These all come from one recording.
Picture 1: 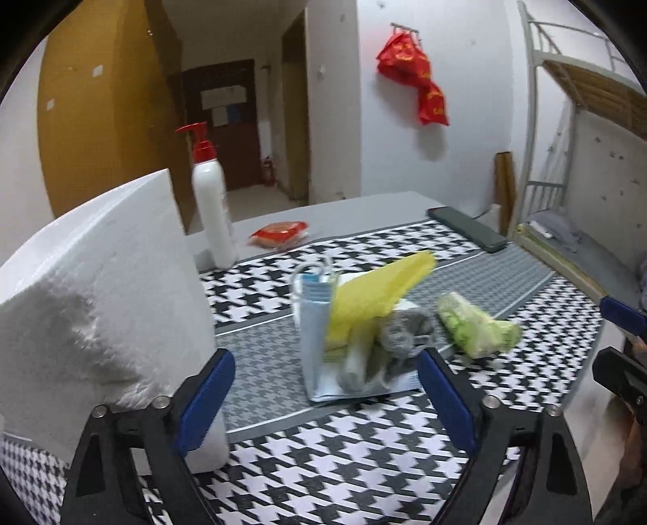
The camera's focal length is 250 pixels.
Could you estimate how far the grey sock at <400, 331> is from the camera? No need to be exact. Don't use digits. six inches
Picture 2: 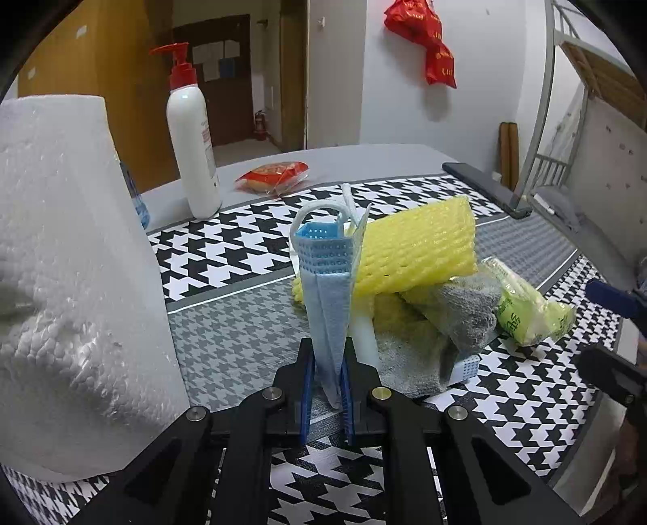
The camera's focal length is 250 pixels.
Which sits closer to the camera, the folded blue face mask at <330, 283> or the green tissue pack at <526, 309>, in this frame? the folded blue face mask
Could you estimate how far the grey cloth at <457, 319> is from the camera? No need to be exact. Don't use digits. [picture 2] three inches
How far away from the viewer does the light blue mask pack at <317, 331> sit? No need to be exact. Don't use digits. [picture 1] six inches
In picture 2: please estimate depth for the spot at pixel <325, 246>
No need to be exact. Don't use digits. three inches
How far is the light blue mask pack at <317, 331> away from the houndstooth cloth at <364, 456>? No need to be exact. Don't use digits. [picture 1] four inches
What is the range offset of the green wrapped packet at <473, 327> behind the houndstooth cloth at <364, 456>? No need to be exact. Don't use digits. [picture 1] two inches
